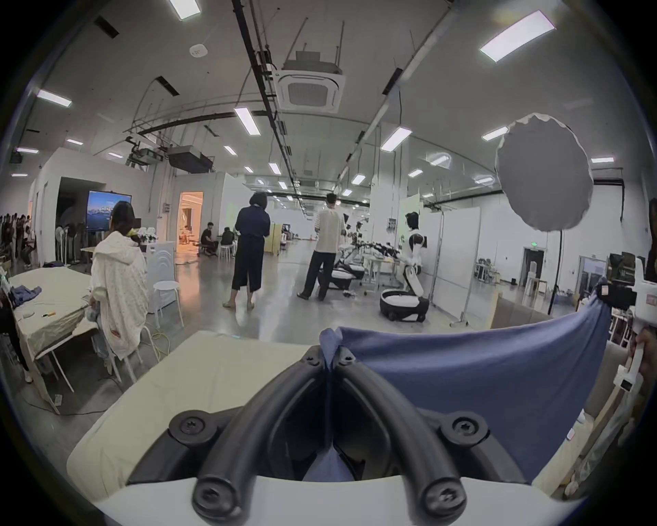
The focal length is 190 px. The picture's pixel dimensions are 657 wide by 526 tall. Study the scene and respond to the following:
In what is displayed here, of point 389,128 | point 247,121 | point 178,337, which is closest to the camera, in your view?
point 178,337

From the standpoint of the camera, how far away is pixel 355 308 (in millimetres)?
3025

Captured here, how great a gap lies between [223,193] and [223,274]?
143.07 inches

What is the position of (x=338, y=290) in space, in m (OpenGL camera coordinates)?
(0.196, -0.553, -3.932)

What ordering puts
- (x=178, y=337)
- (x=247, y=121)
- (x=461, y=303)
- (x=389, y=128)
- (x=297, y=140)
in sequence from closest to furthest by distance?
1. (x=178, y=337)
2. (x=461, y=303)
3. (x=247, y=121)
4. (x=389, y=128)
5. (x=297, y=140)

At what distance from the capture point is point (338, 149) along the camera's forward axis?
7242 mm

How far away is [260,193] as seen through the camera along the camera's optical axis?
2298mm

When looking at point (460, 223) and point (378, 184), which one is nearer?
point (460, 223)

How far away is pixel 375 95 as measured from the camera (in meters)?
3.926

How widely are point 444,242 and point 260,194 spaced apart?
3136mm

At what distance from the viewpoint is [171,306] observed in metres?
2.028

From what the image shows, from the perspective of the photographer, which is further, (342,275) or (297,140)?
(297,140)

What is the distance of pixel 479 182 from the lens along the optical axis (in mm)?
6785

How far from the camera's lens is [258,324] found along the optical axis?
6.883 feet

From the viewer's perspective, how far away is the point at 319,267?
124.36 inches

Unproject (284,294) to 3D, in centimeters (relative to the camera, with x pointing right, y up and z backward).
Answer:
(-77.1, -54.5, -334.6)

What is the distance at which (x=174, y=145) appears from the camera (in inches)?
184.44

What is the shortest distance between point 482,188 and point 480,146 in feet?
8.297

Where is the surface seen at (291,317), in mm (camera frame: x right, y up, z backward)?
(-488, -695, -2437)

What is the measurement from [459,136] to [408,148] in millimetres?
1979

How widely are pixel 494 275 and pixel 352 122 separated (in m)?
9.541

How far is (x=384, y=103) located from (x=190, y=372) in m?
5.267

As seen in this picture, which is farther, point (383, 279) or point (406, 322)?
point (383, 279)
